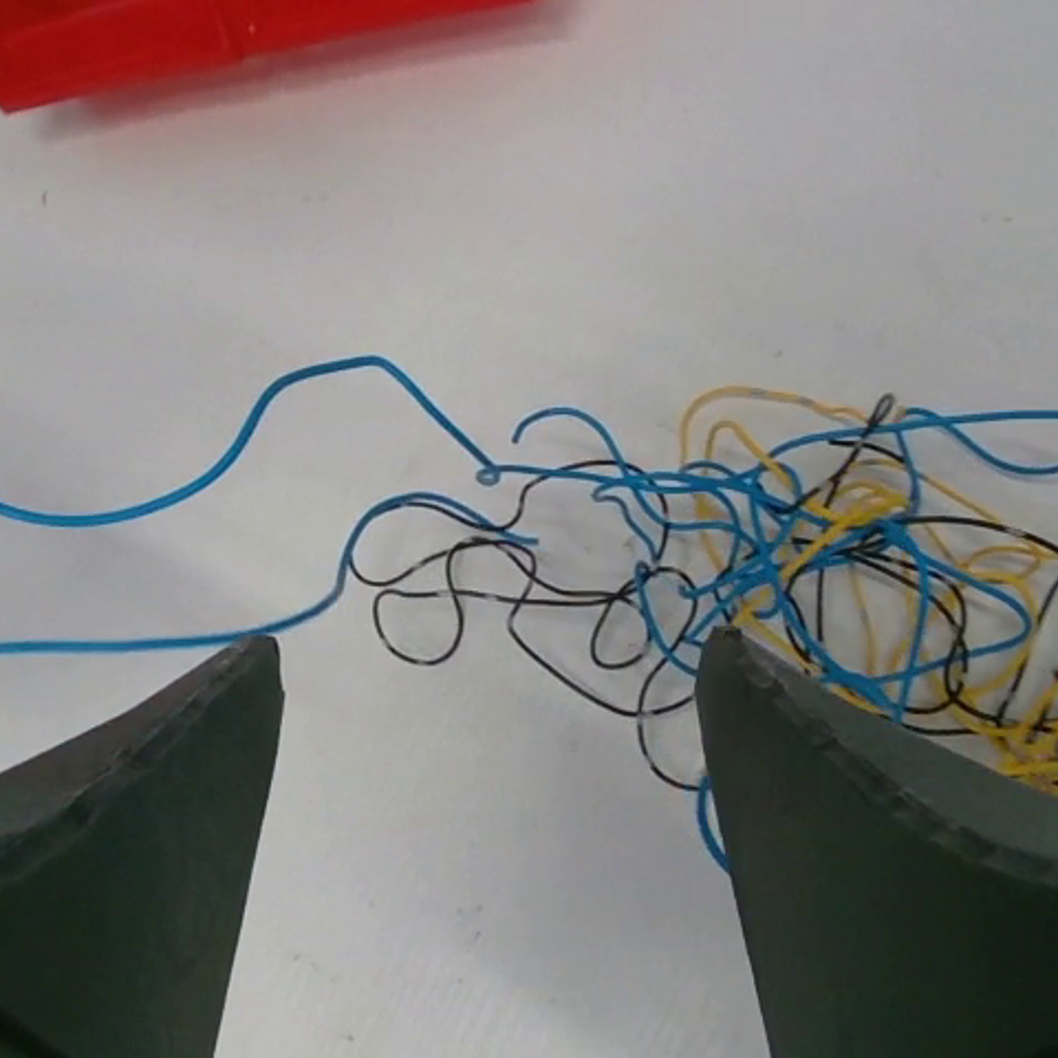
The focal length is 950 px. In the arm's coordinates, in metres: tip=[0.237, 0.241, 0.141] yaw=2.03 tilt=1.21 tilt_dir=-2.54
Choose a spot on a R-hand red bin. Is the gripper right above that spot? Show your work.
R-hand red bin: pixel (58, 49)
Spot straight below the gripper: (652, 728)
Offset right in the picture: about -0.210 m
Offset up in the picture: about 0.263 m
Picture right, in the arm's axes = (cos(yaw), sin(yaw)) = (cos(2.03), sin(2.03)) = (-0.443, 0.896)
Picture up, in the arm's axes = (-sin(yaw), cos(yaw)) = (-0.896, -0.443)
Move = offset right * picture right + offset up * picture up = -0.210 * (-0.443, 0.896) + 0.263 * (-0.896, -0.443) = (-0.143, -0.305) m
New position = tip + move = (0.237, 0.241) + (-0.143, -0.305) = (0.094, -0.064) m
Length of the move = sqrt((-0.143)^2 + (-0.305)^2) = 0.337 m
Lined up (within 0.02 m)? 0.337 >= 0.02, so no
